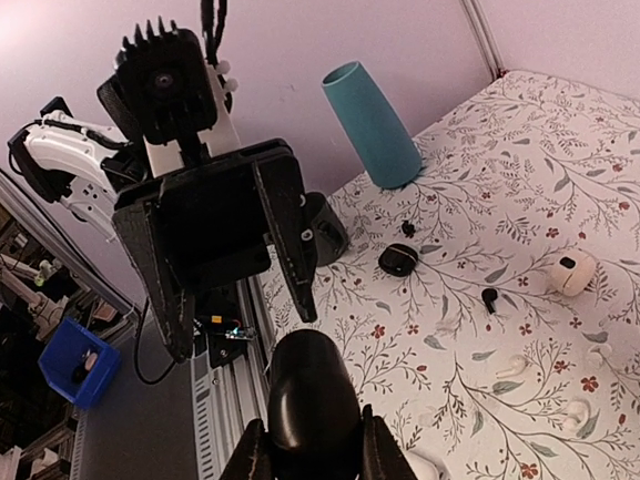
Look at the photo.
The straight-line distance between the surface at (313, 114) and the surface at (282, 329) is 17 in.
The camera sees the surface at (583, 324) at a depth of 12 in.
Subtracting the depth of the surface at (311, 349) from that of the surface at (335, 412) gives -1 in.
